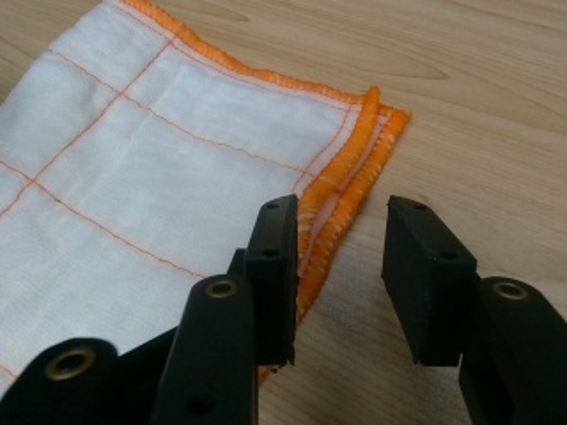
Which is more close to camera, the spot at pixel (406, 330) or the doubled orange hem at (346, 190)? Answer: spot at pixel (406, 330)
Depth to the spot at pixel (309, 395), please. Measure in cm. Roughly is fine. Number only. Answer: 11
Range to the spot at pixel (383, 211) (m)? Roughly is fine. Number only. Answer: 0.13
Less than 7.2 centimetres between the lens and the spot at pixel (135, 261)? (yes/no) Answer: no
